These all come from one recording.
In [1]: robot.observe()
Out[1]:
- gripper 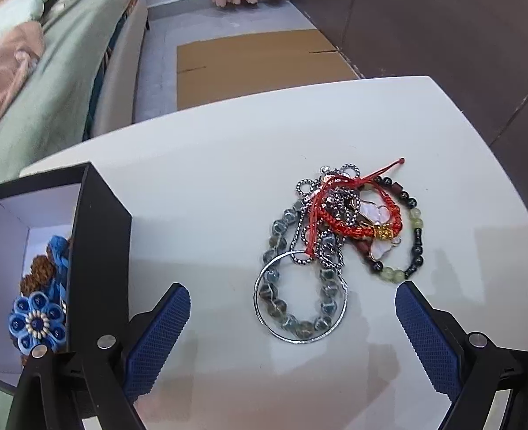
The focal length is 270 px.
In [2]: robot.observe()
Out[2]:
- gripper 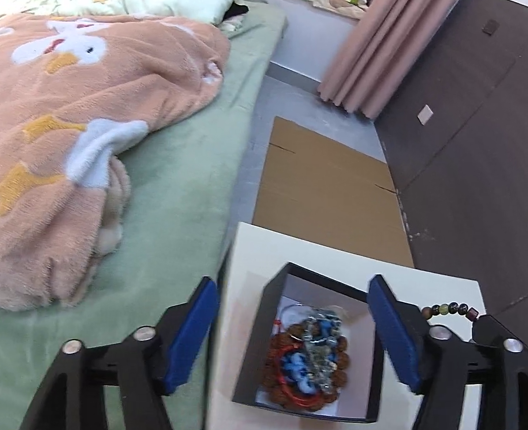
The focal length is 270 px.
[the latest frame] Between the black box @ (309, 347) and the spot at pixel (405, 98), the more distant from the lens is the spot at pixel (405, 98).
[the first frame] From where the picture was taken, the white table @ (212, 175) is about 179 millimetres away.
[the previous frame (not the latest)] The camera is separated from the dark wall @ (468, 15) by 366 millimetres.
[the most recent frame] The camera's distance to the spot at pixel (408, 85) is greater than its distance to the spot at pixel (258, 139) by 207 millimetres.
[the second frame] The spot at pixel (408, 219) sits 1128 millimetres from the camera.
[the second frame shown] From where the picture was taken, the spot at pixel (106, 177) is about 220 millimetres away.
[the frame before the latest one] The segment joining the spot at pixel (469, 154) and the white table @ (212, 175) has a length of 217 millimetres.
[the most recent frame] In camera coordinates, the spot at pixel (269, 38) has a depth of 749 millimetres.
